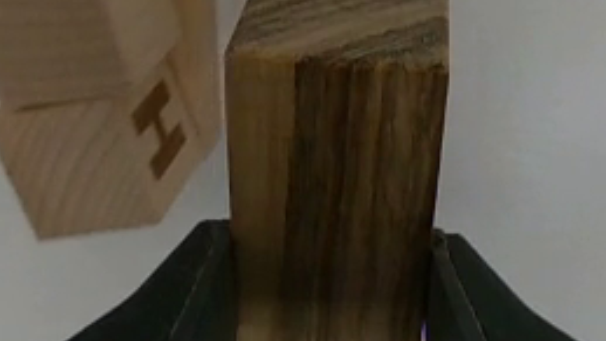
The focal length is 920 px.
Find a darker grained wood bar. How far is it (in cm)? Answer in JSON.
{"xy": [335, 66], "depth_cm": 11.9}
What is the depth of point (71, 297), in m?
0.26
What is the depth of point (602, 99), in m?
0.20
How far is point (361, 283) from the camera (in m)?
0.14
